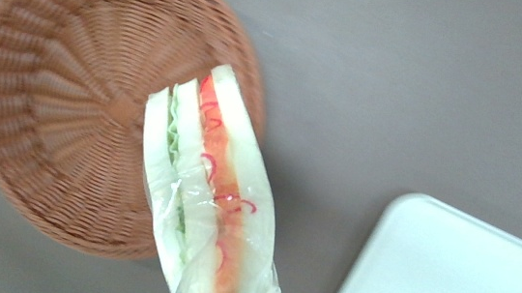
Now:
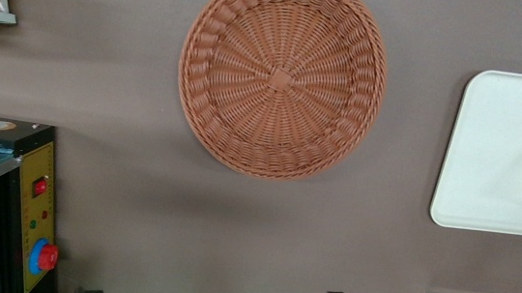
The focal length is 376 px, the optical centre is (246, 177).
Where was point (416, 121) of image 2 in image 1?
[307, 231]
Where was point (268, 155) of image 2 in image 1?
[82, 208]
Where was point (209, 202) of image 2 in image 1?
[4, 244]
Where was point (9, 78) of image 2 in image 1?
out of view
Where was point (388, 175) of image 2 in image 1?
out of view
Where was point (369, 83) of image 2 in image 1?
hidden
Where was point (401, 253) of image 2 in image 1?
out of view
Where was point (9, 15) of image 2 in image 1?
out of view
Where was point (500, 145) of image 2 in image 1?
out of view
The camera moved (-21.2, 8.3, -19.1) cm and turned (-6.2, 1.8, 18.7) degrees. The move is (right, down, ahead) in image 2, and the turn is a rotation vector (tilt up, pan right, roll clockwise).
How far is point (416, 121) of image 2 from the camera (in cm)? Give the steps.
In image 1: (307, 231)
Lens distortion: small
Without the rotation = (307, 231) rotated by (6.2, -1.8, -18.7) degrees = (302, 170)
Disparity in x = 302 - 416 = -114 px
Pixels from centre = 302 - 246 = 56 px
Depth = (focal length × move right - pixels from centre × move ahead) / disparity = (376 × (-21.2) - 56 × (-19.1)) / (-114) = (-7971.2 - (-1069.6)) / (-114) = -6901.6 / (-114) = 60.5 cm
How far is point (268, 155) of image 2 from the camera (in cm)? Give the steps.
In image 1: (82, 208)
Lens distortion: small
Without the rotation = (82, 208) rotated by (6.2, -1.8, -18.7) degrees = (82, 221)
Disparity in x = 82 - 268 = -186 px
Pixels from centre = 82 - 246 = -164 px
Depth = (focal length × move right - pixels from centre × move ahead) / disparity = (376 × (-21.2) - (-164) × (-19.1)) / (-186) = (-7971.2 - 3132.4) / (-186) = -11103.6 / (-186) = 59.7 cm
